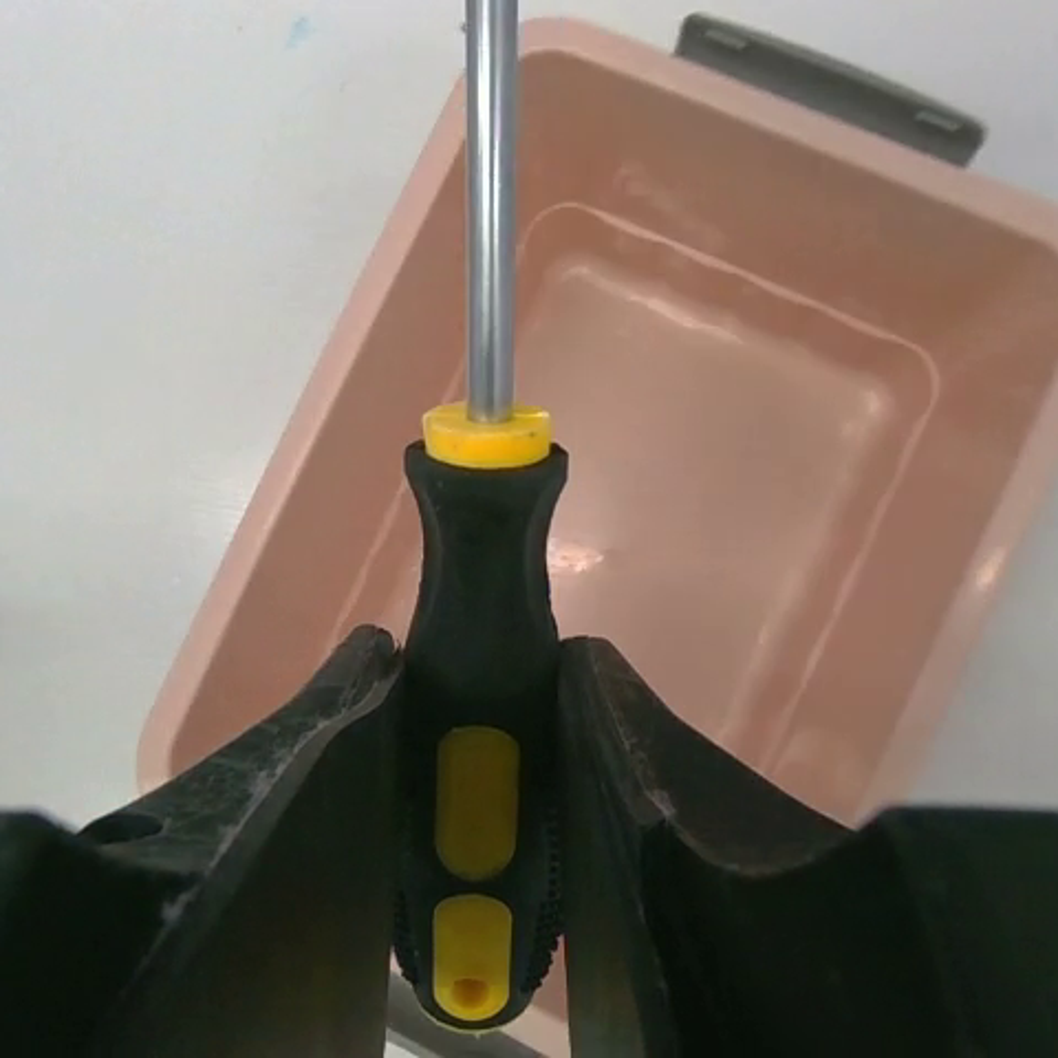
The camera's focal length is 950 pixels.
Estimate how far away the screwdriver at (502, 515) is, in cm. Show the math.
True size: about 1.7 cm
Edges: (419, 514), (551, 516)
Size in the image = sqrt((551 - 419)^2 + (516 - 514)^2) = 132 px
Depth = focal length * true size / size in the image = 950 * 1.7 / 132 = 12.2 cm
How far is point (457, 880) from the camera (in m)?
0.124
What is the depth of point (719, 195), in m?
0.348
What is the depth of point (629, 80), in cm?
30.5
